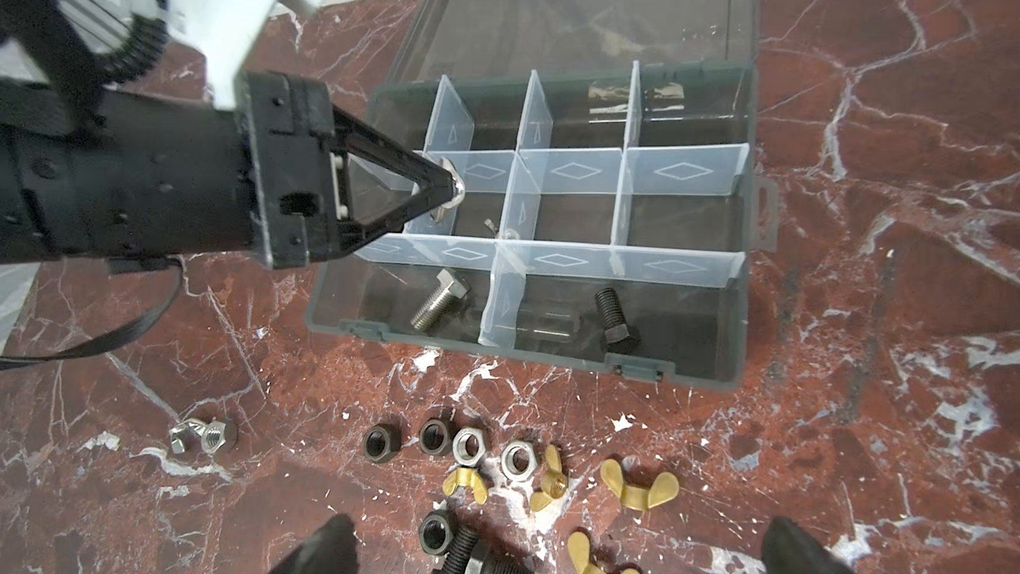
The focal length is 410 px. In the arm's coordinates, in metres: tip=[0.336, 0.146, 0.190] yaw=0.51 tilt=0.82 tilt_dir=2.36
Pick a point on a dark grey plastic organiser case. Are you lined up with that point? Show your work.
Dark grey plastic organiser case: at (571, 78)
Going straight down, the gripper lands at: (630, 477)
Error right in the image: about -0.021 m
Error up in the image: about 0.256 m
Image right, in the arm's axes = (cos(yaw), sin(yaw)) = (cos(0.51), sin(0.51)) = (0.873, 0.488)
Image up, in the arm's axes = (-sin(yaw), cos(yaw)) = (-0.488, 0.873)
Move = error right * image right + error up * image up = -0.021 * (0.873, 0.488) + 0.256 * (-0.488, 0.873) = (-0.143, 0.213) m
Target = tip + move = (0.336, 0.146) + (-0.143, 0.213) = (0.193, 0.359) m
Length of the move = sqrt((-0.143)^2 + 0.213^2) = 0.257 m
Lined up (within 0.02 m)? 0.257 >= 0.02, so no
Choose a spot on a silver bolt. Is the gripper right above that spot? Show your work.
Silver bolt: at (450, 290)
Going straight down, the gripper lands at: (630, 477)
Error right in the image: about -0.122 m
Error up in the image: about 0.121 m
Image right, in the arm's axes = (cos(yaw), sin(yaw)) = (cos(0.51), sin(0.51)) = (0.873, 0.488)
Image up, in the arm's axes = (-sin(yaw), cos(yaw)) = (-0.488, 0.873)
Move = error right * image right + error up * image up = -0.122 * (0.873, 0.488) + 0.121 * (-0.488, 0.873) = (-0.166, 0.046) m
Target = tip + move = (0.336, 0.146) + (-0.166, 0.046) = (0.170, 0.192) m
Length of the move = sqrt((-0.166)^2 + 0.046^2) = 0.172 m
Lined up (within 0.02 m)? 0.172 >= 0.02, so no
